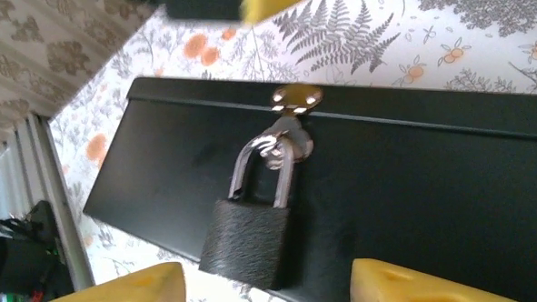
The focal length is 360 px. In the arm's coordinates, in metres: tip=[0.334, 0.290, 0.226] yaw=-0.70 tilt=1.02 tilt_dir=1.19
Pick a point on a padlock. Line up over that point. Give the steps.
Padlock: at (246, 235)
Where the gripper would land: (314, 289)
Error right in the image ≈ -0.020 m
Error up in the image ≈ 0.019 m
Image right, in the arm's axes = (cos(yaw), sin(yaw)) = (cos(-0.70), sin(-0.70)) = (0.765, -0.644)
Image up, in the arm's axes = (-sin(yaw), cos(yaw)) = (0.644, 0.765)
Move = error right × image right + error up × image up = -0.020 × (0.765, -0.644) + 0.019 × (0.644, 0.765) = (-0.003, 0.027) m
Goal = tip + move = (0.334, 0.290) + (-0.003, 0.027) = (0.331, 0.317) m
Length of the move = √((-0.003)² + 0.027²) = 0.027 m
Lined up already (within 0.02 m)? 0.027 ≥ 0.02, so no
